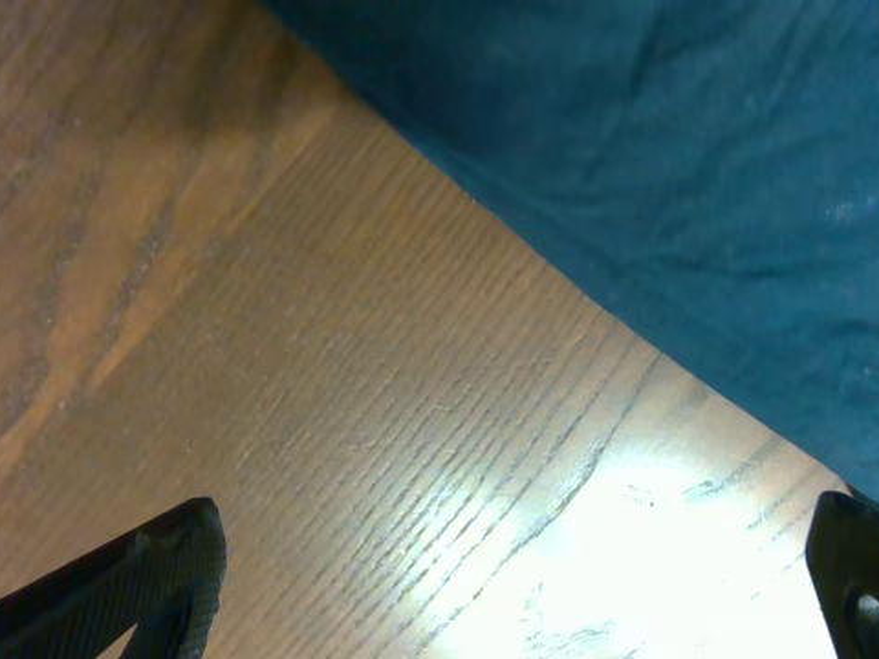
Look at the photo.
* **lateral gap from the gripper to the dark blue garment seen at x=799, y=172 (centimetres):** right 10.2
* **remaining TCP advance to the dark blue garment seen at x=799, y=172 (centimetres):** 14.3
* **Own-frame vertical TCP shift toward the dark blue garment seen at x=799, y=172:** up
